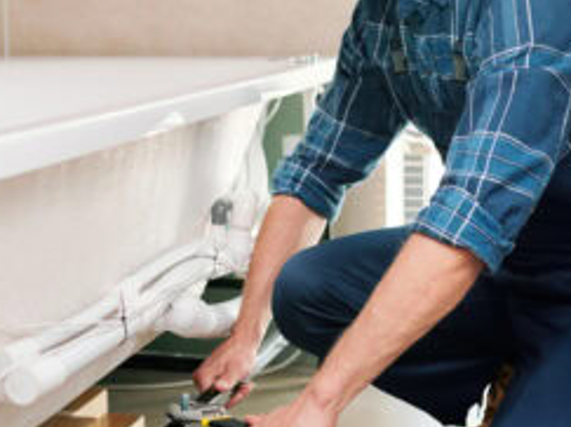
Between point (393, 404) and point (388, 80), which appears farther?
point (393, 404)

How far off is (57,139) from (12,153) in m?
0.12

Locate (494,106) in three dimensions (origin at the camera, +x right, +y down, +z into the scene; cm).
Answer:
(24, -12, 139)

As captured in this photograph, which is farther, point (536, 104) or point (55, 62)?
point (55, 62)

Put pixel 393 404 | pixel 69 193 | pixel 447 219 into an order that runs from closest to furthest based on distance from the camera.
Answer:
pixel 447 219 → pixel 69 193 → pixel 393 404

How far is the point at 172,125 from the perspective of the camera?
1859mm

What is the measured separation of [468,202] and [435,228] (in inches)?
1.9

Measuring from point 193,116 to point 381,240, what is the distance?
376mm

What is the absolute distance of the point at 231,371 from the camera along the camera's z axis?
1.68 m

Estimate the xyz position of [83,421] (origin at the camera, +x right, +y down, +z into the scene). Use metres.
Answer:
(-0.31, 0.32, 1.95)

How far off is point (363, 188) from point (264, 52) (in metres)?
0.41

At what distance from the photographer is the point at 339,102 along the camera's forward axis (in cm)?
188

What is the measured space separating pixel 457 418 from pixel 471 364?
107mm

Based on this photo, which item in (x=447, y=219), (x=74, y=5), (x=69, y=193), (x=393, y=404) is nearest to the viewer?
(x=447, y=219)

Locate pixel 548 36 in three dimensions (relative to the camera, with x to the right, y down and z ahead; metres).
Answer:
(0.31, -0.21, 1.43)

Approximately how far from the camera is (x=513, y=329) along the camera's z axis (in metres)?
1.84

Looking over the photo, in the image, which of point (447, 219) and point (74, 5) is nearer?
point (447, 219)

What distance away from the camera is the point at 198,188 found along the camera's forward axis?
2105mm

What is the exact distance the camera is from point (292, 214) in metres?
1.84

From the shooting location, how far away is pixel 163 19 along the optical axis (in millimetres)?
3002

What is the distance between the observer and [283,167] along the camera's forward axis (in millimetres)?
1872

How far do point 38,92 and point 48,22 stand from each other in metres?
0.86

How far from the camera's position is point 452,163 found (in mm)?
1396
